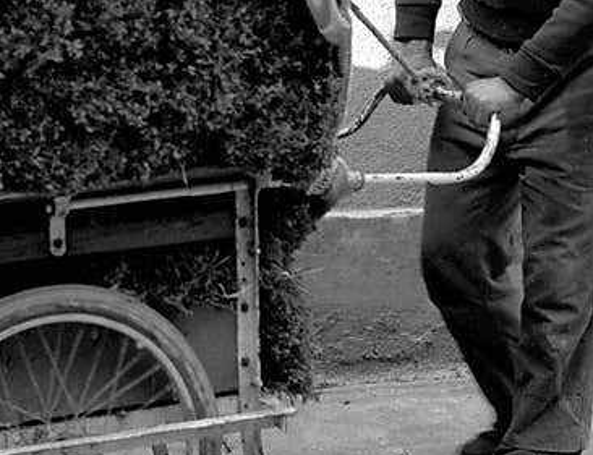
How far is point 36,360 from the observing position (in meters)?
3.88

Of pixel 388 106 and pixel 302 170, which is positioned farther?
pixel 388 106

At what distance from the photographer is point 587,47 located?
4214 millimetres

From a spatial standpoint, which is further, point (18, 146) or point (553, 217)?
point (553, 217)

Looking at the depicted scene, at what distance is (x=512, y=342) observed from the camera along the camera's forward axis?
15.0 feet

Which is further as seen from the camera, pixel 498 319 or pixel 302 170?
pixel 498 319

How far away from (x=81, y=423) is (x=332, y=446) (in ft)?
4.54

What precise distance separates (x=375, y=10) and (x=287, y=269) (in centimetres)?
154

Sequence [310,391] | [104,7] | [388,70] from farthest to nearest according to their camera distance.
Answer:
1. [388,70]
2. [310,391]
3. [104,7]

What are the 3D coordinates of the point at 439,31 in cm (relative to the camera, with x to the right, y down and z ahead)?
(43, -59, 549)

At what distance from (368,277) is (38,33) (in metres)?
2.25

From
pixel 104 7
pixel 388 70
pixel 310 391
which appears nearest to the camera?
pixel 104 7

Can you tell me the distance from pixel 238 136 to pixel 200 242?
31 centimetres

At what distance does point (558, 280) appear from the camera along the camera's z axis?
4357 mm

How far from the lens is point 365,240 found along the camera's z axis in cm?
551

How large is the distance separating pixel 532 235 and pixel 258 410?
85 centimetres

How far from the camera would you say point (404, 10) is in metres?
4.60

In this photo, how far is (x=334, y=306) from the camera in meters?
5.51

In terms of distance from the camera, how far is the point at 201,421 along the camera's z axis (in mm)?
3882

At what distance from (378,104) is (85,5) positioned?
64.0 inches

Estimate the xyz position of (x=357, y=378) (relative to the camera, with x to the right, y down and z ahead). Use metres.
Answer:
(0.18, 0.46, 5.59)

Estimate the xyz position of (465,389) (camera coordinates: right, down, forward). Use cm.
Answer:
(52, 49, 563)

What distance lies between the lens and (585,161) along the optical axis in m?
4.34
